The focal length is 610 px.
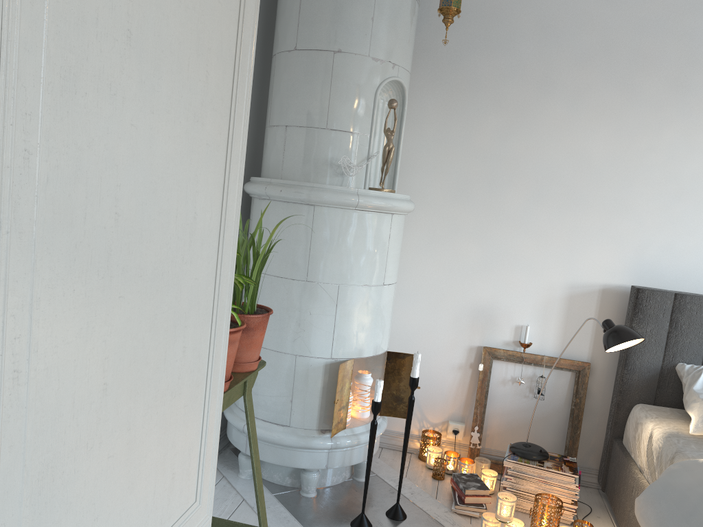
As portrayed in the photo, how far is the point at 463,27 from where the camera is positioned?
119 inches

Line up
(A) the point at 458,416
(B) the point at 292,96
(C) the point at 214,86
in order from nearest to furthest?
(C) the point at 214,86 < (B) the point at 292,96 < (A) the point at 458,416

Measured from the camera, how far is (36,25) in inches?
18.0

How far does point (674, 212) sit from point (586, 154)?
50 centimetres

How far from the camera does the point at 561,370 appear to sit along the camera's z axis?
3087mm

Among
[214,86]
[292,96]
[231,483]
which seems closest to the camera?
[214,86]

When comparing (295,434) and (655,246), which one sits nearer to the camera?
(295,434)

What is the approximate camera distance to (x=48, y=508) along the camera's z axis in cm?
56

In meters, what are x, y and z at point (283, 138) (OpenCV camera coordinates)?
(-0.28, -0.57, 2.55)

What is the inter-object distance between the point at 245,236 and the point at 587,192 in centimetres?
195

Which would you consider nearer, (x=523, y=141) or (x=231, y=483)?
(x=231, y=483)

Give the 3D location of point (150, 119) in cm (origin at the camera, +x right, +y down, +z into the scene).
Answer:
(-21, -16, 64)

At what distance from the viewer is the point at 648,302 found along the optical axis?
2.82 m

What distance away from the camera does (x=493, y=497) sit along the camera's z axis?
284 centimetres

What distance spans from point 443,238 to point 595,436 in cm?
127

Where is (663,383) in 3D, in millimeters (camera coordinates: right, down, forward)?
(1457, 507, 2842)

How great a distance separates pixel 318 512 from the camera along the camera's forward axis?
2524 millimetres

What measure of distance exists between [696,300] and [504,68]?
4.64 feet

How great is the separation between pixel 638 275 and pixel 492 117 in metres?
1.05

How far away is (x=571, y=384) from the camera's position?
10.1 feet

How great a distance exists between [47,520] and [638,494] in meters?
2.47

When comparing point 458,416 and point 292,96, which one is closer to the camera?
point 292,96

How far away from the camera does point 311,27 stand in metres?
2.45
